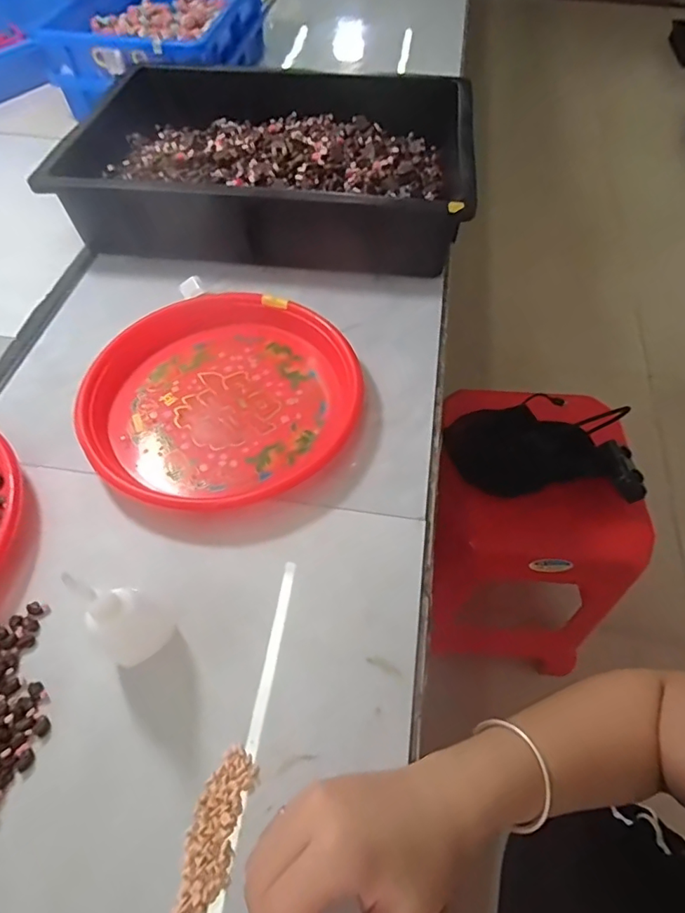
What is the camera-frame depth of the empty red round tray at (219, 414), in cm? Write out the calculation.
Opposite edges: (75, 402), (364, 402)
Actual size across the line of sight ~ 26.2 cm
Size in the image = 364 - 75 = 289 px
Focal length ~ 500 px
Distance = focal length * actual size / size in the image = 500 * 26.2 / 289 = 45.3 cm
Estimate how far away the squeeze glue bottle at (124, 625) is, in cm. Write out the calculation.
Opposite edges: (64, 572), (150, 658)
Actual size across the line of sight ~ 7.2 cm
Size in the image = sqrt((150 - 64)**2 + (658 - 572)**2) = 122 px
Distance = focal length * actual size / size in the image = 500 * 7.2 / 122 = 29.5 cm
